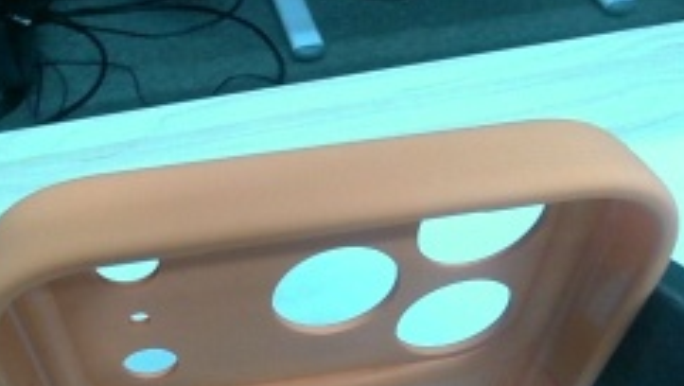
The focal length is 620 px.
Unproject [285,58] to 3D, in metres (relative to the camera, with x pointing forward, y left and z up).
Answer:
(1.396, 0.132, 0.303)

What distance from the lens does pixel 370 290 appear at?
24.4cm

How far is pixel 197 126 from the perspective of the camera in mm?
327

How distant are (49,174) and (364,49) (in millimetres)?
1189

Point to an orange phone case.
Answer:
(327, 191)

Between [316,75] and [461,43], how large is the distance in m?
0.345

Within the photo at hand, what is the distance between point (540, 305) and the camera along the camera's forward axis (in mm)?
83

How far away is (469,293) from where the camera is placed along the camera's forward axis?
0.818 feet

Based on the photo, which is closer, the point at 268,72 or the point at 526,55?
the point at 526,55

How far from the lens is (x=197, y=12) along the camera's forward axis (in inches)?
58.23

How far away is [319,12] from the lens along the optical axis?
1.506 m

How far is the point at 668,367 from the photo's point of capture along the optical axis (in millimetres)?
77

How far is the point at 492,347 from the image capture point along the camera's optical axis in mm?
86

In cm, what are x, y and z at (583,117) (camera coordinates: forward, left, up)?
(35.3, -12.7, 4.0)

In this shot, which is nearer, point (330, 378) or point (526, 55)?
point (330, 378)

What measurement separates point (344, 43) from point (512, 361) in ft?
4.588

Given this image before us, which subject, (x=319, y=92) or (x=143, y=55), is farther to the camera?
(x=143, y=55)

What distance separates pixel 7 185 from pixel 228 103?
4.91 inches
